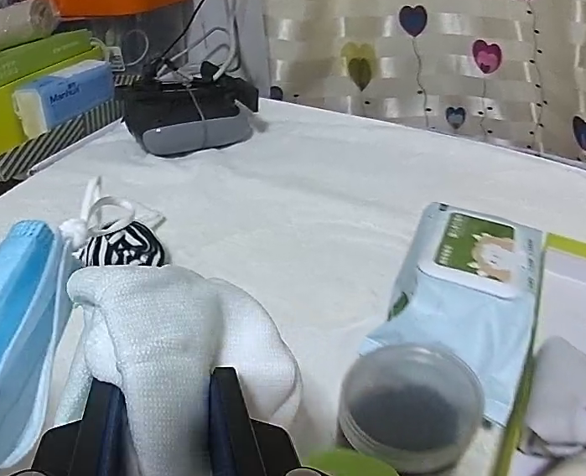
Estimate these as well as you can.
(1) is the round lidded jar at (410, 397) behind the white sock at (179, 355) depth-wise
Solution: yep
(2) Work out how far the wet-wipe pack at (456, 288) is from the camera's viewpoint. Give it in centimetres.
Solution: ~27.6 centimetres
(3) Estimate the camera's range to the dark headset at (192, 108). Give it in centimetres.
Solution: ~56.5 centimetres
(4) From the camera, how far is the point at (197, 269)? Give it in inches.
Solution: ~15.7 inches
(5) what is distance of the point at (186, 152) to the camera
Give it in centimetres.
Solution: ~58.0 centimetres
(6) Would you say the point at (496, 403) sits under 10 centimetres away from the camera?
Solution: nope
